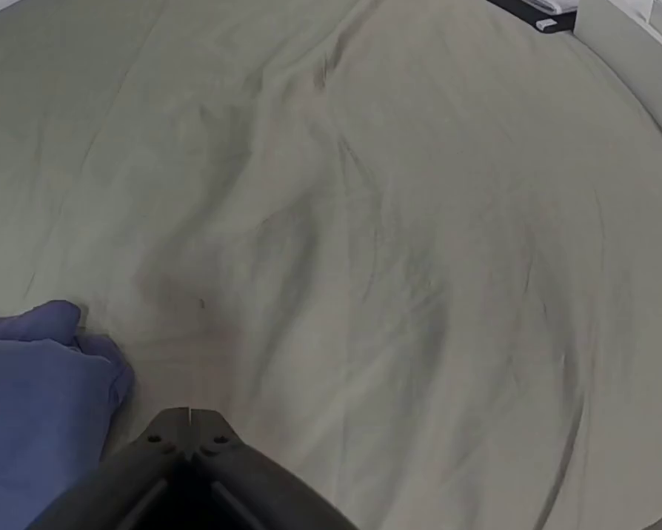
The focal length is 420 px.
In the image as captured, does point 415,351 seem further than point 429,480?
Yes

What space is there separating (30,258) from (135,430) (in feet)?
0.54

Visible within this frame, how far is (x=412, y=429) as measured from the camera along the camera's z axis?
198 mm

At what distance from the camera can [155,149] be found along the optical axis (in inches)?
12.19

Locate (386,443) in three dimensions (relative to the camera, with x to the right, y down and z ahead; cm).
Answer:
(3.1, 8.4, 19.5)

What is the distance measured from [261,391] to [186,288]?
0.08 meters

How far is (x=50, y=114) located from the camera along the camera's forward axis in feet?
1.18

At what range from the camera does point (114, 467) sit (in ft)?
0.24

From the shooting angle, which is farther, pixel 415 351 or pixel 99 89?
pixel 99 89

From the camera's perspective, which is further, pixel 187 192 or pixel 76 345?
pixel 187 192

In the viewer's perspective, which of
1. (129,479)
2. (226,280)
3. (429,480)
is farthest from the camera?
(226,280)

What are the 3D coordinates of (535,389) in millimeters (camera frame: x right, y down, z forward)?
(110, 63, 204)

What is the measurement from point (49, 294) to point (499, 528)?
0.30 m

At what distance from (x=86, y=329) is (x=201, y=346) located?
0.08 m

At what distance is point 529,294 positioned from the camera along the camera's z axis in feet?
0.76

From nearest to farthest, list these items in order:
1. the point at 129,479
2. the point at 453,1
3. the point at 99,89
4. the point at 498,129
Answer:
the point at 129,479, the point at 498,129, the point at 99,89, the point at 453,1

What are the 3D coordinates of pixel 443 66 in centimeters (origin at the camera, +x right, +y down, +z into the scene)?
(11.0, -16.8, 34.7)

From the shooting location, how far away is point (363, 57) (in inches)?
14.14

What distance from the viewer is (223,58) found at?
0.38 metres

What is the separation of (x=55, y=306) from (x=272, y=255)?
0.462 feet

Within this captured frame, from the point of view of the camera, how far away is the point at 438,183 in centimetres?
27.7

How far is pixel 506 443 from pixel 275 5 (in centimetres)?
48.0

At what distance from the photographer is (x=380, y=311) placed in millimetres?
232
